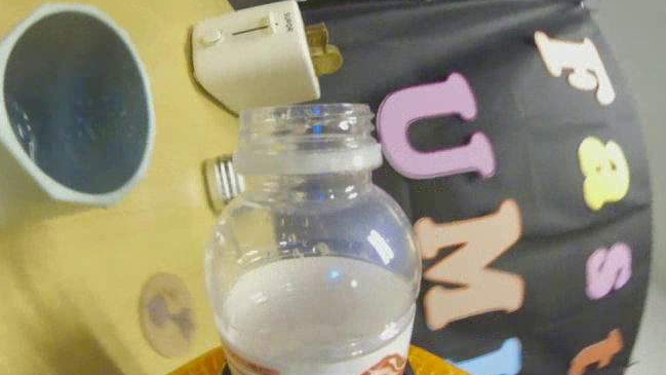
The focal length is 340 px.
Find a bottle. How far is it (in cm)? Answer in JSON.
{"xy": [313, 260], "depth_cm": 8.5}
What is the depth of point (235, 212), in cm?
9.4
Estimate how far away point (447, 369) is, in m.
0.109
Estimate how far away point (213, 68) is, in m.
0.374
